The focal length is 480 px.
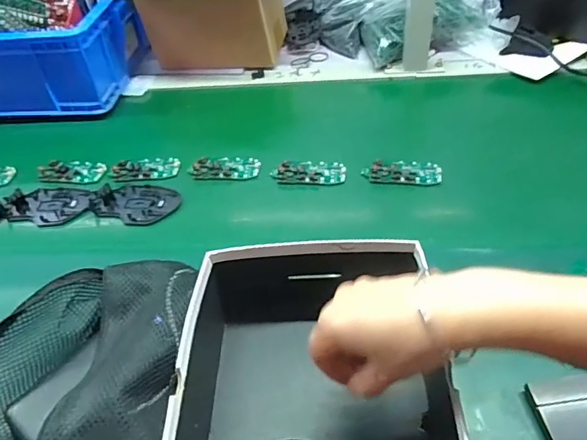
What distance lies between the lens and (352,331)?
0.971ft

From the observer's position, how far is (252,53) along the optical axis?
0.840 meters

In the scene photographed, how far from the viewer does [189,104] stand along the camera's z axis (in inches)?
37.98

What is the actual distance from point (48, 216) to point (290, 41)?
1.775 ft

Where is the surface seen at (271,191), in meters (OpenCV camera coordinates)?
(-0.030, -0.038, 0.630)

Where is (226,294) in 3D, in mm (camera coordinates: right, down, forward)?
(-67, 74, 471)

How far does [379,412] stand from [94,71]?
0.650 meters

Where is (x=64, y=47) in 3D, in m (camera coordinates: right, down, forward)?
(-0.338, -0.255, 0.704)

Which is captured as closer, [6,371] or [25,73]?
[6,371]

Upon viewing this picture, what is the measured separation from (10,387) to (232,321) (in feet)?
0.645

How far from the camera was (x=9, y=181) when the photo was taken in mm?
688

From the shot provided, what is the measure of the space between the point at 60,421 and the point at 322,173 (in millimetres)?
406

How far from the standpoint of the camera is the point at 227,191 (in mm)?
627

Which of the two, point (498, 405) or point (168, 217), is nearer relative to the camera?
point (498, 405)

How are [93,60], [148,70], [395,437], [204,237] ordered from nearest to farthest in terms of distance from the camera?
[395,437] < [204,237] < [93,60] < [148,70]

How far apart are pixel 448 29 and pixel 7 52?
712 millimetres

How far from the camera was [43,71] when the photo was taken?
740 millimetres

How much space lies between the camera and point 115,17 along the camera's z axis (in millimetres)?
805

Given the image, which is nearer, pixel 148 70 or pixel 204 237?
pixel 204 237

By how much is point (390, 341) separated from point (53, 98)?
709mm

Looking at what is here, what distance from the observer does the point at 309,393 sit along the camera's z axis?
1.405 feet

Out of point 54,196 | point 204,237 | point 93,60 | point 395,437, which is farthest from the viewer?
point 93,60

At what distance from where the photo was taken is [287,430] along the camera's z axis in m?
0.404
